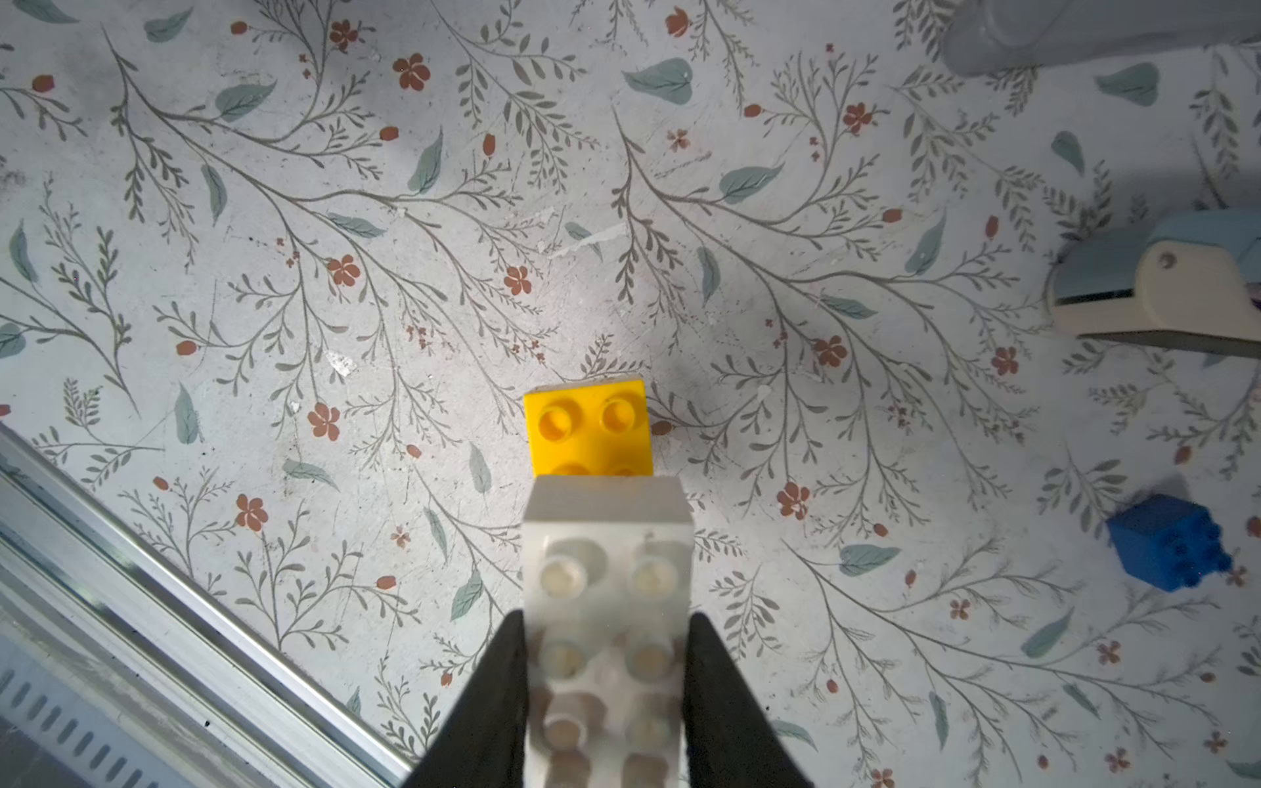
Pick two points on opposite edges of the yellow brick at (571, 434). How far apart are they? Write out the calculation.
Real span ≈ 3.2 cm
Edges: (529, 439), (649, 426)
Span in the image = sqrt((649 - 529)^2 + (439 - 426)^2) = 121 px
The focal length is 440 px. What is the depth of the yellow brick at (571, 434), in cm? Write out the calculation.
Distance = focal length * real span / span in the image = 440 * 3.2 / 121 = 11.6 cm
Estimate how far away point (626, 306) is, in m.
0.226
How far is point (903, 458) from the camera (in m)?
0.234
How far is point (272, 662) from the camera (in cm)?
24.6
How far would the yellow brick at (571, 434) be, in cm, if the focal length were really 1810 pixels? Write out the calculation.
Distance = focal length * real span / span in the image = 1810 * 3.2 / 121 = 47.9 cm
